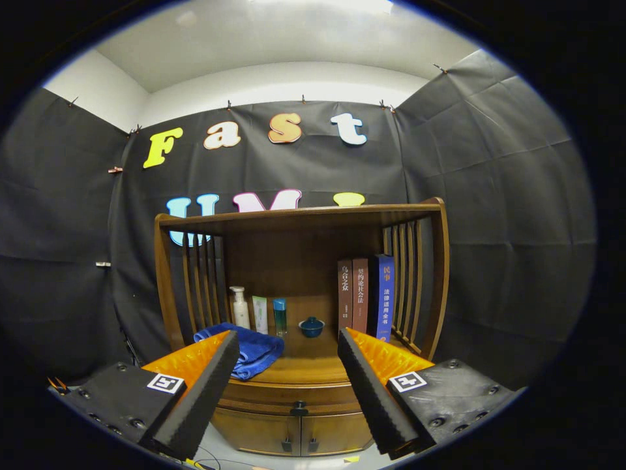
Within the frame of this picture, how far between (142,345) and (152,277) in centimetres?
59.7

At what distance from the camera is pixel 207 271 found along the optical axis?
0.527 meters

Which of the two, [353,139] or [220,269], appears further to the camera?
[353,139]

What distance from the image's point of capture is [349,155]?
115.1 centimetres

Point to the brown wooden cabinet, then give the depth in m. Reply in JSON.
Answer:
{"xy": [298, 313], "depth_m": 0.668}

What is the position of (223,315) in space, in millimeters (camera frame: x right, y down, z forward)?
(-279, 293, 588)

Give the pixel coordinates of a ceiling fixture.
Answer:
(324, 5)

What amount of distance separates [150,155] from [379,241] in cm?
147.0

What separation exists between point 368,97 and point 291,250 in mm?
1481

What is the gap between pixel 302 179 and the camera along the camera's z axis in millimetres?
1107

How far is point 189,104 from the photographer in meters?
1.133

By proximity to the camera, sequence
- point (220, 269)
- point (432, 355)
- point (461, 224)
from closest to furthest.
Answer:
point (432, 355), point (220, 269), point (461, 224)

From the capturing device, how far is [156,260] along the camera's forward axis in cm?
32.7

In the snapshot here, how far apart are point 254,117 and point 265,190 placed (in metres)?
0.602

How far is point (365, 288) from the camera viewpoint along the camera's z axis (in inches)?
20.17

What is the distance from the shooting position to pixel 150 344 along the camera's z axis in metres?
0.908

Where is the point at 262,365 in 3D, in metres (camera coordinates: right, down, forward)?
(-0.102, 0.324, 0.373)

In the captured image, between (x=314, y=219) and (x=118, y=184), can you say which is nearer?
(x=314, y=219)

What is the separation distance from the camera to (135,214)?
3.153 ft
